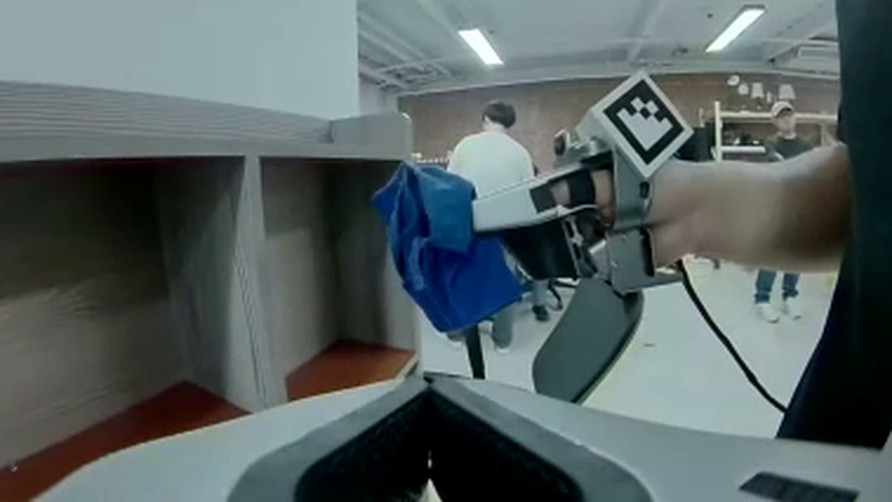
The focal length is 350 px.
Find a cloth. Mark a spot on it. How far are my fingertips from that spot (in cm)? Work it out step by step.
Where the fingertips would meet: pixel (447, 366), depth ≈ 11.0 cm
Cloth: pixel (441, 241), depth ≈ 22.8 cm
Ahead = object depth − fingertip depth = 22.8 − 11.0 = 11.8 cm
Right of the fingertips ≈ 0.3 cm
Down from the fingertips ≈ -2.8 cm
Total distance = √(ahead² + right² + down²) = √(11.8² + 0.3² + (-2.8)²) = 12.1 cm
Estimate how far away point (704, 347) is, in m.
2.005
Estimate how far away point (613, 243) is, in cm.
24.5
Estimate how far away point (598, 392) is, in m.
1.767
